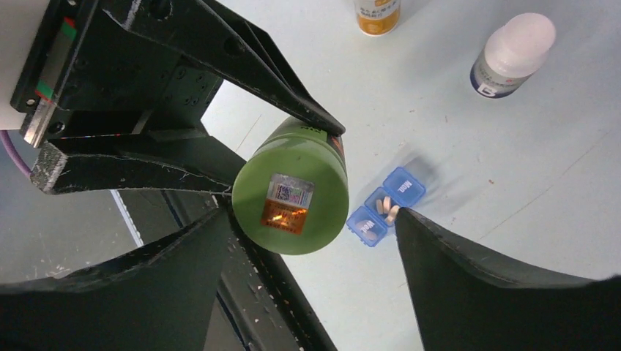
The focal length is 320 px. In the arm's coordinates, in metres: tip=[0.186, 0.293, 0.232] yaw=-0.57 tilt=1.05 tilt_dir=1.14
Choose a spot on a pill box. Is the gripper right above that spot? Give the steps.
Pill box: pixel (365, 223)
Spot straight below the gripper: (311, 212)
Gap right in the image: about 0.010 m
Gap up in the image: about -0.004 m
Image right, in the arm's axes = (cos(yaw), sin(yaw)) = (cos(-0.57), sin(-0.57)) = (0.842, -0.540)
Image up, in the arm's axes = (-sin(yaw), cos(yaw)) = (0.540, 0.842)
Move = gap right * image right + gap up * image up = 0.010 * (0.842, -0.540) + (-0.004) * (0.540, 0.842) = (0.006, -0.009) m
Goal = tip + move = (0.186, 0.293) + (0.006, -0.009) = (0.192, 0.284) m
Length of the move = sqrt(0.006^2 + (-0.009)^2) = 0.011 m
Lined up (within 0.02 m)? 0.011 < 0.02, so yes
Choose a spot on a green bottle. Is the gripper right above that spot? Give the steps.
Green bottle: pixel (290, 186)
Spot straight below the gripper: (311, 212)
Gap right in the image: about -0.004 m
Gap up in the image: about 0.009 m
Image right, in the arm's axes = (cos(yaw), sin(yaw)) = (cos(-0.57), sin(-0.57)) = (0.842, -0.540)
Image up, in the arm's axes = (-sin(yaw), cos(yaw)) = (0.540, 0.842)
Move = gap right * image right + gap up * image up = -0.004 * (0.842, -0.540) + 0.009 * (0.540, 0.842) = (0.001, 0.010) m
Goal = tip + move = (0.186, 0.293) + (0.001, 0.010) = (0.187, 0.303) m
Length of the move = sqrt(0.001^2 + 0.010^2) = 0.010 m
Lined up (within 0.02 m)? 0.010 < 0.02, so yes
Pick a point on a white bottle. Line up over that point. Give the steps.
White bottle: pixel (514, 54)
Spot straight below the gripper: (311, 212)
Gap right in the image: about 0.141 m
Gap up in the image: about 0.133 m
Image right, in the arm's axes = (cos(yaw), sin(yaw)) = (cos(-0.57), sin(-0.57)) = (0.842, -0.540)
Image up, in the arm's axes = (-sin(yaw), cos(yaw)) = (0.540, 0.842)
Move = gap right * image right + gap up * image up = 0.141 * (0.842, -0.540) + 0.133 * (0.540, 0.842) = (0.191, 0.036) m
Goal = tip + move = (0.186, 0.293) + (0.191, 0.036) = (0.377, 0.329) m
Length of the move = sqrt(0.191^2 + 0.036^2) = 0.194 m
Lined up before moving (within 0.02 m)? 0.194 >= 0.02, so no
